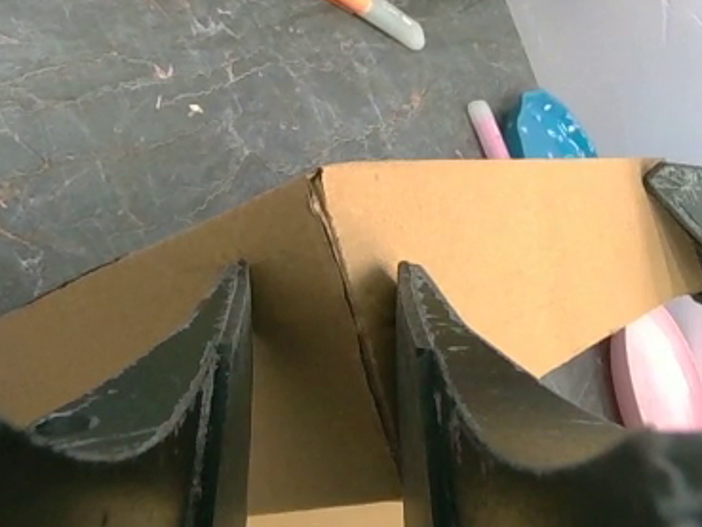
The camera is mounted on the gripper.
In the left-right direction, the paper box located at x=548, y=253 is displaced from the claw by 6.1 cm to the right.
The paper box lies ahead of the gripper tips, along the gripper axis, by 3.8 cm.
